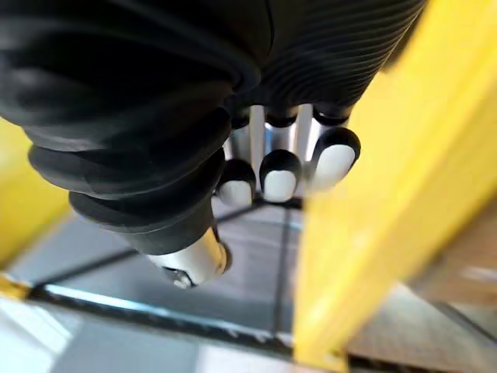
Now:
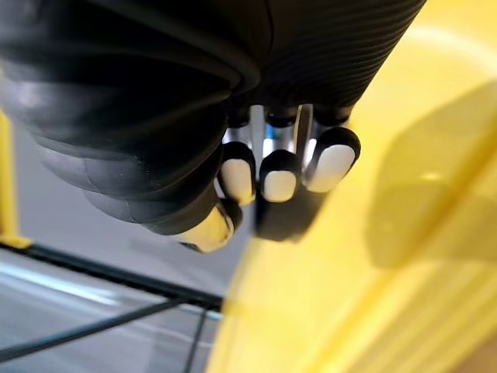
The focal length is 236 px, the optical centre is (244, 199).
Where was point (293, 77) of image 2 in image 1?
on the gripper
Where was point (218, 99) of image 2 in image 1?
on the gripper
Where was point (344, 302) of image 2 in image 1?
[456, 35]
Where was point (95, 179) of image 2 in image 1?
on the gripper
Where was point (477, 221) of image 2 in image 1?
out of view
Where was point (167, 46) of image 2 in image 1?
on the gripper
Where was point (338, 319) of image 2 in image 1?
[451, 56]
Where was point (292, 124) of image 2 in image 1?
on the gripper
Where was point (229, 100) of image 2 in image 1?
on the gripper
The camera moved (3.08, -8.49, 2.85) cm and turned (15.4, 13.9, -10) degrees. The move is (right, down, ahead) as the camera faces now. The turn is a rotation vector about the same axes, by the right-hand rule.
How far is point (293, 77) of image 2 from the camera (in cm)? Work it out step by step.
Same point in image 1: it moves with the camera, so can't triangulate
Depth by eye ≈ 7.0 cm
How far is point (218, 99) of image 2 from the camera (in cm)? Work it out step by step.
Same point in image 1: it moves with the camera, so can't triangulate
Depth by eye ≈ 5.7 cm
